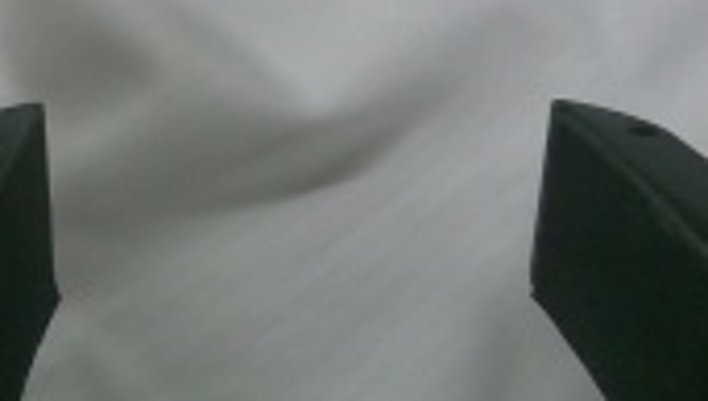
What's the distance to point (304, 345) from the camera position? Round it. Its depth is about 0.12 m.
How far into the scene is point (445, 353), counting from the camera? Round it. About 0.12 m.
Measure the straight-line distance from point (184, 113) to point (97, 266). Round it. Somewhere around 0.03 m.
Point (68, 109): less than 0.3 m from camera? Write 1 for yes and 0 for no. 1
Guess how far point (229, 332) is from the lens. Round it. It's 0.12 m away.
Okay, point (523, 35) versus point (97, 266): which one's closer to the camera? The closer one is point (97, 266).
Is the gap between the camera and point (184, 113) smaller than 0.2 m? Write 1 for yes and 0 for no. 1
